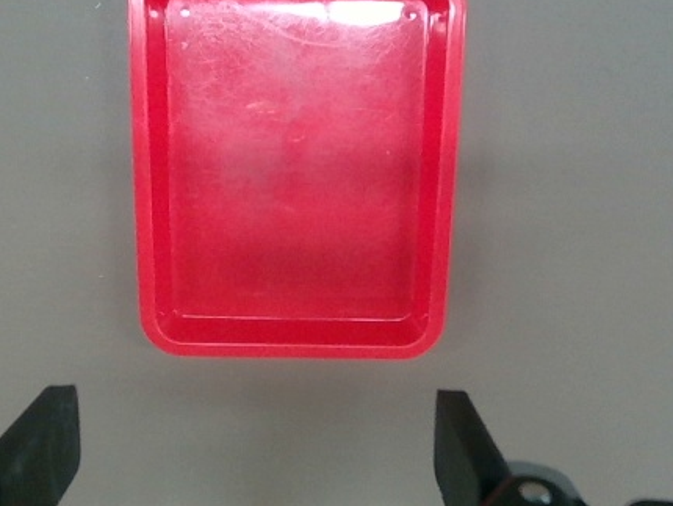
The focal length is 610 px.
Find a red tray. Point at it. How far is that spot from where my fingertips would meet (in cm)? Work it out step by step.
Where the fingertips would meet: pixel (263, 403), depth ≈ 16.4 cm
Red tray: pixel (296, 85), depth ≈ 51.0 cm
Ahead = object depth − fingertip depth = 51.0 − 16.4 = 34.6 cm
Right of the fingertips ≈ 0.5 cm
Down from the fingertips ≈ -14.1 cm
Distance = √(ahead² + right² + down²) = √(34.6² + 0.5² + (-14.1)²) = 37.4 cm
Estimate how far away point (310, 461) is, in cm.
58.6
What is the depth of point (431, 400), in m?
0.573
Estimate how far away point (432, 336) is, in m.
0.529
